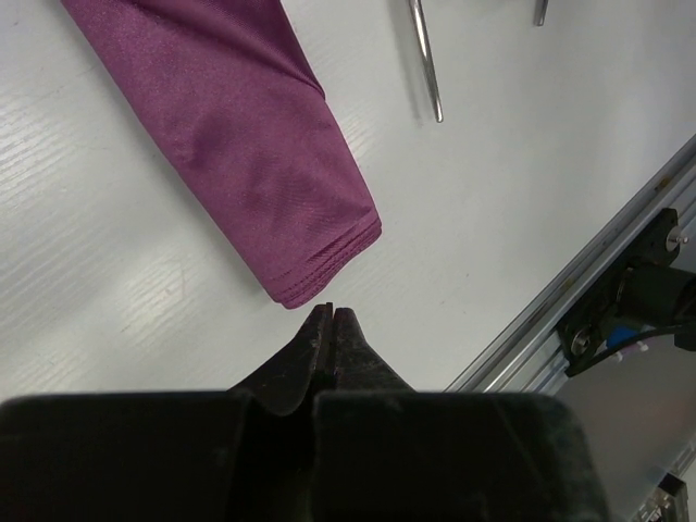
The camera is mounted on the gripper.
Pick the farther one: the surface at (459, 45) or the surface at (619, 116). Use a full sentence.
Of the surface at (459, 45) and the surface at (619, 116), the more distant from the viewpoint is the surface at (619, 116).

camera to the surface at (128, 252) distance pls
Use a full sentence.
From the viewpoint of this photo, the surface at (128, 252) is 20.6 centimeters away.

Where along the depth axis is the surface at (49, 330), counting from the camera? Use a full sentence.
Measured from the camera, the surface at (49, 330) is 19.7 centimeters away.

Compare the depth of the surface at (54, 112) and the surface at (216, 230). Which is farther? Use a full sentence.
Comparing the surface at (216, 230) and the surface at (54, 112), the more distant object is the surface at (216, 230).

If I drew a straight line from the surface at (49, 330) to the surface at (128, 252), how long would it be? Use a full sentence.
The segment joining the surface at (49, 330) and the surface at (128, 252) has a length of 5.0 centimeters.

